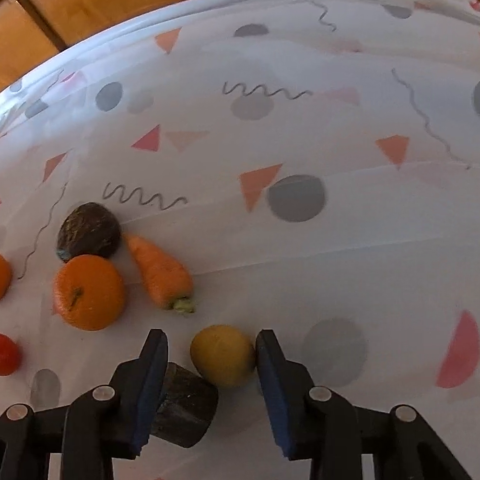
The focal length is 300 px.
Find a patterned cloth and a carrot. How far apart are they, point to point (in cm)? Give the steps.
Patterned cloth: pixel (370, 171), depth ~ 13.7 cm
Carrot: pixel (168, 282), depth ~ 13.5 cm
Gap across the image ~ 12.0 cm
Depth gap = 13.7 - 13.5 = 0.2 cm
Distance = sqrt(gap across the image**2 + depth gap**2) = sqrt(12.0**2 + 0.2**2) = 12.0 cm
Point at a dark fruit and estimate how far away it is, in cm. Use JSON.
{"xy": [90, 230], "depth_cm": 15.8}
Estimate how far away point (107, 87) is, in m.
0.230
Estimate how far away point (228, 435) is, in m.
0.114
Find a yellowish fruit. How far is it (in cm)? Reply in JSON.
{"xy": [221, 351], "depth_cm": 11.0}
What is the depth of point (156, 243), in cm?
16.4
